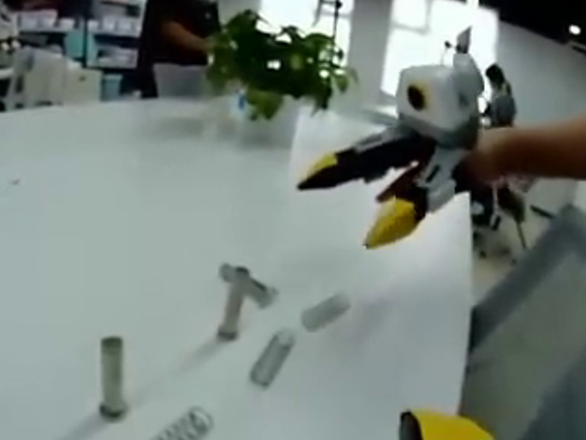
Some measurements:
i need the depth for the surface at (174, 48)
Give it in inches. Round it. approximately 56 in
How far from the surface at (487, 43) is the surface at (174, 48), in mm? approximately 4146 mm
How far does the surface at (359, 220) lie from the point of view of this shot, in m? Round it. approximately 0.59 m
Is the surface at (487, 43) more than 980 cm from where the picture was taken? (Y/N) N
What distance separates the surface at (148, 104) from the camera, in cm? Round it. approximately 130 cm
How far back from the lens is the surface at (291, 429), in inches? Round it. approximately 9 in
